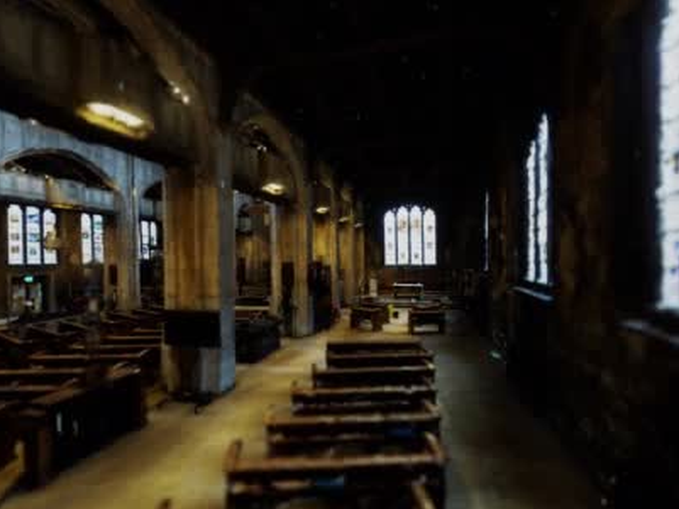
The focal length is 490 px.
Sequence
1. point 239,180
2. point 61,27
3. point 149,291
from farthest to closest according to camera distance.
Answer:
point 149,291, point 239,180, point 61,27

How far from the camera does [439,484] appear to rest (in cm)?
336

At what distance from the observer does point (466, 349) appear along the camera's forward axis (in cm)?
1090

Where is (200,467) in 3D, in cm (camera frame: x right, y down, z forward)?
(-135, 206, 460)

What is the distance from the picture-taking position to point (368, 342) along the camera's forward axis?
273 inches

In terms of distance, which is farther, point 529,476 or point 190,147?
point 190,147

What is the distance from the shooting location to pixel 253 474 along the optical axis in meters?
3.07

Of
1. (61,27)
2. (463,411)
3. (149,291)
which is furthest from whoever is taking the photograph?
(149,291)

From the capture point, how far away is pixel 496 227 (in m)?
11.0

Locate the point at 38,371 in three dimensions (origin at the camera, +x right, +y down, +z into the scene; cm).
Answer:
(-389, 151, 607)

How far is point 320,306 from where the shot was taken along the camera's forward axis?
13.6m

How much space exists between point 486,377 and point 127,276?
13.6 meters

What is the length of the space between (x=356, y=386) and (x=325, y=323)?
8.61 meters

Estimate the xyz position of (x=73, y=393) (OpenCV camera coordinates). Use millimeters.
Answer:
(-2781, 1451, 4926)

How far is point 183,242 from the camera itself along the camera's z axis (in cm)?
727

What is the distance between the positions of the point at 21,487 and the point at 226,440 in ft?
6.38

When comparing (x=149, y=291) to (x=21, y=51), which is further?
(x=149, y=291)

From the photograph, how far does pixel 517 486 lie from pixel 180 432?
12.1ft

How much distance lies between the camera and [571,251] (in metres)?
5.03

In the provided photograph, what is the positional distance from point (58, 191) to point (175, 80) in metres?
13.7

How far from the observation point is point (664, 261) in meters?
3.53

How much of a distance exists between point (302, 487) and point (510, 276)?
21.8 feet
